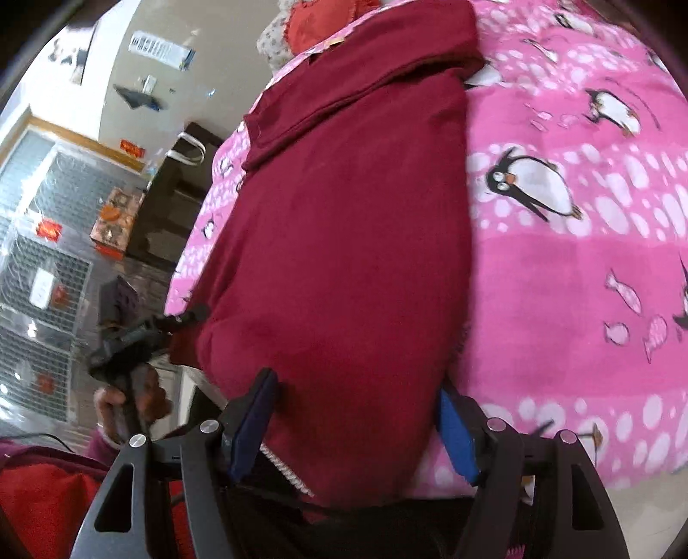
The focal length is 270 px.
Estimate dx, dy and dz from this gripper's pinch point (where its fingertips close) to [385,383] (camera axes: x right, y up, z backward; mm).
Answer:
(16, 3, 21)

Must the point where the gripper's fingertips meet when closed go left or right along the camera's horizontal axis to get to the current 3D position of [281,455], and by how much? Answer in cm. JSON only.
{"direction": "left", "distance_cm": 3.3}

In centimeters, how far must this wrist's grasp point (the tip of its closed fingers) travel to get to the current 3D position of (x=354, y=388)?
1.7

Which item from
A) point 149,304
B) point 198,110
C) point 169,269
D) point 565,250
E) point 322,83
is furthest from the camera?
point 169,269

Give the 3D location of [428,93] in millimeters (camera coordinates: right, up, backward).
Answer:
(63, 162, -148)

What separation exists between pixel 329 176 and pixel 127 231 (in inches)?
87.33

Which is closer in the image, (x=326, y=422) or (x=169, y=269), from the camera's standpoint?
(x=326, y=422)

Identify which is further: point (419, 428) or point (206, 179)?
point (206, 179)

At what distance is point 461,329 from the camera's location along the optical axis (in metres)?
0.106

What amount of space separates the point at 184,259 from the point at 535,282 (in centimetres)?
55.1

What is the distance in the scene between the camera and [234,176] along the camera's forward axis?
1.393ft

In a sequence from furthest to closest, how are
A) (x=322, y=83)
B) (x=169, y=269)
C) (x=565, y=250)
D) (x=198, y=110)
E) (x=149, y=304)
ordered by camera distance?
(x=169, y=269) → (x=149, y=304) → (x=198, y=110) → (x=322, y=83) → (x=565, y=250)

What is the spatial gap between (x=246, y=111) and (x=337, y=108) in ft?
5.405

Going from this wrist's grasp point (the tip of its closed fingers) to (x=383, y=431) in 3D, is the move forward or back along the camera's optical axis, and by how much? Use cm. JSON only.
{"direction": "back", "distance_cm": 3.0}

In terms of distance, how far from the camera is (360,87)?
0.207 m

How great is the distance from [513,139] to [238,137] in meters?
0.564

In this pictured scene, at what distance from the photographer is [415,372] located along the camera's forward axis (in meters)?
0.105

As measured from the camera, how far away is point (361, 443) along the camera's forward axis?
3.94 inches

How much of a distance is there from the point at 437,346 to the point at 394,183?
0.100m

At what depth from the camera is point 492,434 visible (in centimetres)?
6.7

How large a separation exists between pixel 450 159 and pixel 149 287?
2.249 meters

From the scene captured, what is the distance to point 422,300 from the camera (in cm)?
11.6

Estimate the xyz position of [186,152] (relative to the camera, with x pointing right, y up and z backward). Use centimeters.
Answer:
(-109.3, 104.7, -134.5)

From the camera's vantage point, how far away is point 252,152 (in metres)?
0.367

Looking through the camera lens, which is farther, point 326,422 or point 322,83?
point 322,83

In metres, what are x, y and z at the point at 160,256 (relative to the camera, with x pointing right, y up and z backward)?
(-1.603, 0.427, -1.847)

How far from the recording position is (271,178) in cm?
29.7
